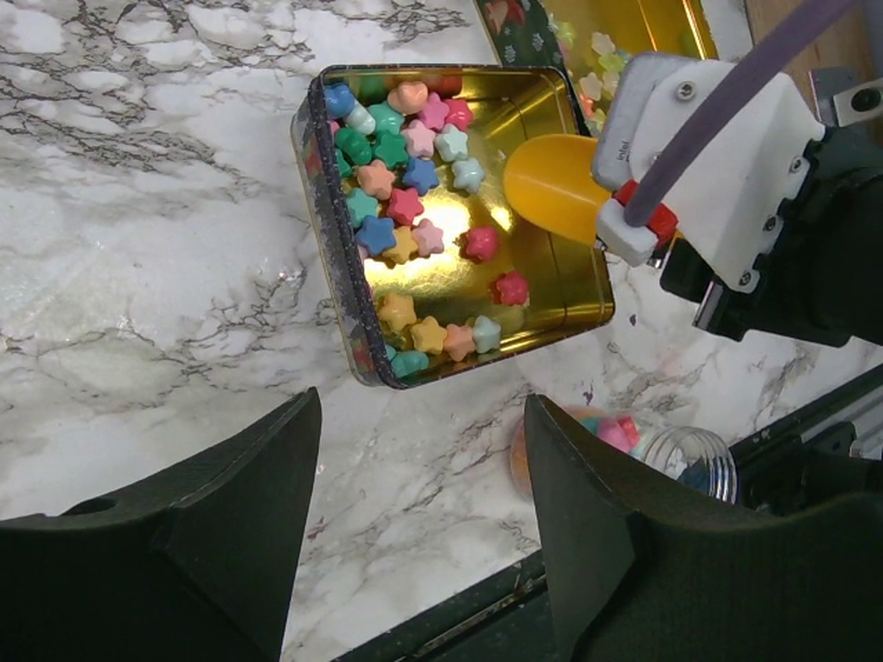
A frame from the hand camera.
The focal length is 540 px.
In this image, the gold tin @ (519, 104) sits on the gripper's right.
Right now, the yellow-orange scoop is 8.1 inches from the gripper tips.
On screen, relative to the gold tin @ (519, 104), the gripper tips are lower.
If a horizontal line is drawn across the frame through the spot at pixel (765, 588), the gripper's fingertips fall above it.
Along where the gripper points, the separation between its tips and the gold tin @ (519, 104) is 11.0 inches.
